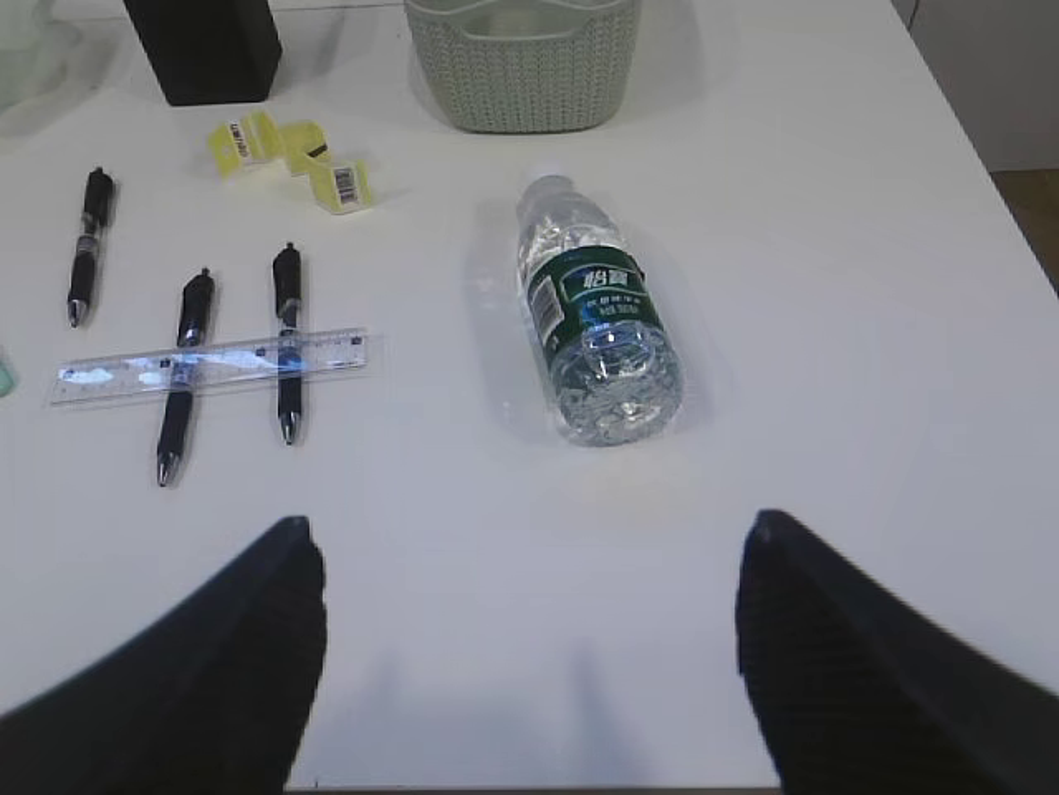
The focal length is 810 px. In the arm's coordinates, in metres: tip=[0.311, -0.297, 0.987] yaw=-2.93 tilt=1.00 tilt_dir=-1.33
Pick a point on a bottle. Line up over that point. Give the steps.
Bottle: pixel (598, 317)
Where the gripper would land: (546, 755)
Gap right in the picture ≈ 0.029 m
Gap up in the picture ≈ 0.175 m
Picture right, in the arm's axes = (cos(yaw), sin(yaw)) = (cos(-2.93), sin(-2.93)) = (-0.978, -0.210)
Picture up, in the arm's axes = (-sin(yaw), cos(yaw)) = (0.210, -0.978)
Move = gap right × picture right + gap up × picture up = 0.029 × (-0.978, -0.210) + 0.175 × (0.210, -0.978) = (0.008, -0.177) m
Target = tip + move = (0.311, -0.297) + (0.008, -0.177) = (0.319, -0.474) m
Length of the move = √(0.008² + (-0.177)²) = 0.177 m
Lined up already (within 0.02 m)? 0.177 ≥ 0.02, so no
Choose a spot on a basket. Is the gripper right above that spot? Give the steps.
Basket: pixel (522, 57)
Where the gripper would land: (546, 755)
Gap right in the picture ≈ -0.002 m
Gap up in the picture ≈ 0.385 m
Picture right, in the arm's axes = (cos(yaw), sin(yaw)) = (cos(-2.93), sin(-2.93)) = (-0.978, -0.210)
Picture up, in the arm's axes = (-sin(yaw), cos(yaw)) = (0.210, -0.978)
Move = gap right × picture right + gap up × picture up = -0.002 × (-0.978, -0.210) + 0.385 × (0.210, -0.978) = (0.083, -0.376) m
Target = tip + move = (0.311, -0.297) + (0.083, -0.376) = (0.394, -0.673) m
Length of the move = √(0.083² + (-0.376)²) = 0.385 m
Lined up (within 0.02 m)? 0.385 ≥ 0.02, so no
